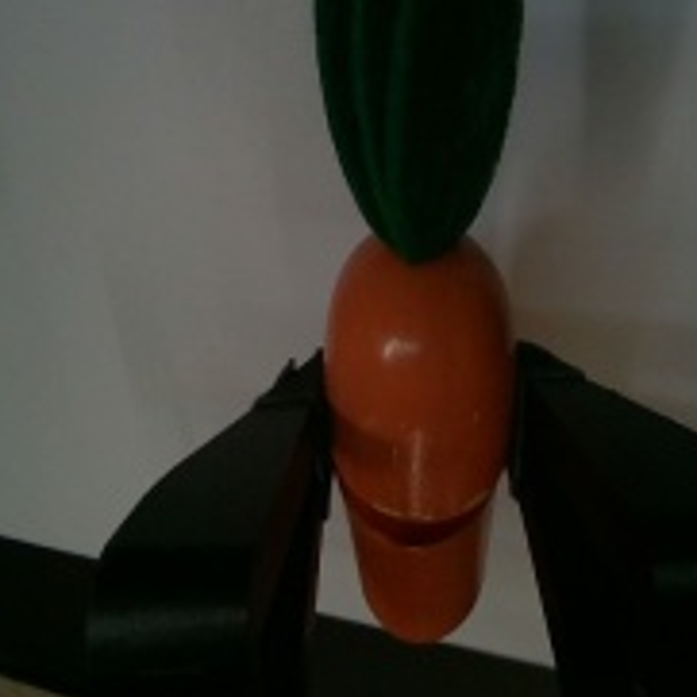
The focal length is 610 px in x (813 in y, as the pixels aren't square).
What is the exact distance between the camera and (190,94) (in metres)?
0.18

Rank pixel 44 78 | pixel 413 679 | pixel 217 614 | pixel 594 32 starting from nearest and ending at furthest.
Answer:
1. pixel 217 614
2. pixel 594 32
3. pixel 44 78
4. pixel 413 679

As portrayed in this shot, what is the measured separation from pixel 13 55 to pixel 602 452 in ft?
0.65

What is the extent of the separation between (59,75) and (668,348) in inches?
7.70

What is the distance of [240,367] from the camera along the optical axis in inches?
8.70

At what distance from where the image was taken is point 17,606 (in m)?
0.34

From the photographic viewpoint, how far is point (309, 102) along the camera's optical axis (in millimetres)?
170

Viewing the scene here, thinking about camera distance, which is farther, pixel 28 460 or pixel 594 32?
pixel 28 460

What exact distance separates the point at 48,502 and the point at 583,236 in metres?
0.25

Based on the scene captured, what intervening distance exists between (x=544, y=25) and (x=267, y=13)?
0.242 feet

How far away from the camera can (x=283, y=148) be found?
0.18 meters

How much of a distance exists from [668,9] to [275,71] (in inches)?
4.02

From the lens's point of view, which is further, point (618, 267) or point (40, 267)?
point (40, 267)

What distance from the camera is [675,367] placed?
170 mm

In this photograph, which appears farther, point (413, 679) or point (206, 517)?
point (413, 679)

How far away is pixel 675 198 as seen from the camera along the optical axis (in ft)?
0.50

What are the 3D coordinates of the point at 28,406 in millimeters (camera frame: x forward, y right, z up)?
(267, -136, -18)

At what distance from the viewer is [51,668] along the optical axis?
0.36 m

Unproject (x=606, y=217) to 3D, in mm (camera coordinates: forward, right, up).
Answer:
(159, 70, 27)

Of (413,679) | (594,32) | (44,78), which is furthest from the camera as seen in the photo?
(413,679)

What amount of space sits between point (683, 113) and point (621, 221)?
0.03m

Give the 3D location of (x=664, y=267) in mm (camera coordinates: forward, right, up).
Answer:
(160, 87, 17)

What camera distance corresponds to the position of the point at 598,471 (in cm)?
8.5
